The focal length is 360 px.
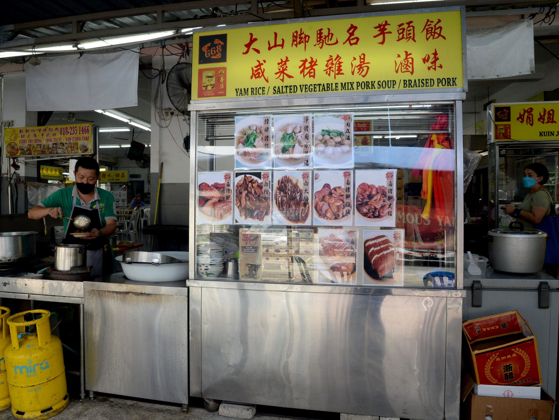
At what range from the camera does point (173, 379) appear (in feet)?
8.13

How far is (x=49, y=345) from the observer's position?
242 cm

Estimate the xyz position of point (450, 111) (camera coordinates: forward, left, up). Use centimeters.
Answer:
(228, -107, 62)

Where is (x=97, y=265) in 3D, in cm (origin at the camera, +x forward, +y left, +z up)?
(299, 152, -46)

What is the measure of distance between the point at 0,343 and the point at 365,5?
13.8 feet

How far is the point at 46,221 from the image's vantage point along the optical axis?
502 cm

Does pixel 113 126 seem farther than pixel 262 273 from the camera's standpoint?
Yes

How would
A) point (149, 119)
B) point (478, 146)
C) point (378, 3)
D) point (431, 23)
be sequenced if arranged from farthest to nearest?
point (149, 119) > point (478, 146) > point (378, 3) > point (431, 23)

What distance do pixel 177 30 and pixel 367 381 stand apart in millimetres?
4008

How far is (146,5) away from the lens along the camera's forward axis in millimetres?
3996

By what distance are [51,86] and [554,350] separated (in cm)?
612

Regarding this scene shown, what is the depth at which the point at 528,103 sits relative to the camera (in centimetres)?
497

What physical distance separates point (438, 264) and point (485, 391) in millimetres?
813

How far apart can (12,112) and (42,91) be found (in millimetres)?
1876

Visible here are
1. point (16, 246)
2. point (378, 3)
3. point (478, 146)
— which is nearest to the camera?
point (16, 246)

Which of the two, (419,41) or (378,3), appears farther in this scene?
(378,3)

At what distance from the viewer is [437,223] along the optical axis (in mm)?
2335

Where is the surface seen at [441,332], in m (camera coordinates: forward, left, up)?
(2.23, -0.99, -0.75)

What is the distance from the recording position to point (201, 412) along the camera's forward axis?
2495 mm

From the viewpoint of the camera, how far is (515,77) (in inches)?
255

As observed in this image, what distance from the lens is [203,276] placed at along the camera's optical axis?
251 centimetres

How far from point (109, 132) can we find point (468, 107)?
37.3ft

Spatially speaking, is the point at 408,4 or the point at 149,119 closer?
the point at 408,4
